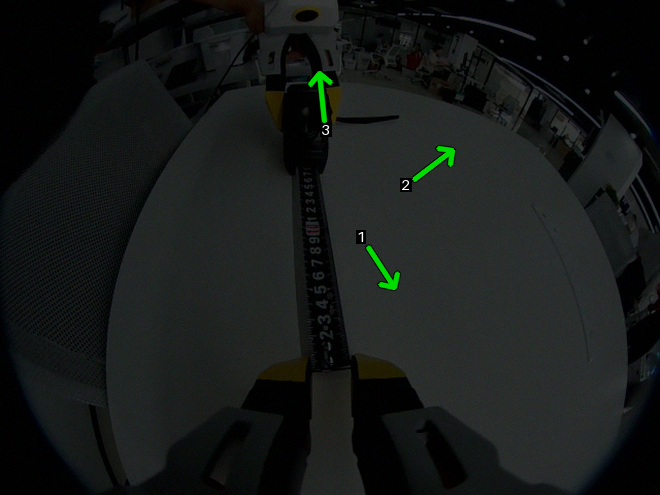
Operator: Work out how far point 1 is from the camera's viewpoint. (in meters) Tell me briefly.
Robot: 0.16 m from the camera.
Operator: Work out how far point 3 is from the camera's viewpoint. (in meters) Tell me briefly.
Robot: Maybe 0.19 m.
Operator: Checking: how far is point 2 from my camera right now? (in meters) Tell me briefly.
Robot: Looks like 0.30 m.
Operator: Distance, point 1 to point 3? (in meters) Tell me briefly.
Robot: Looks like 0.25 m.
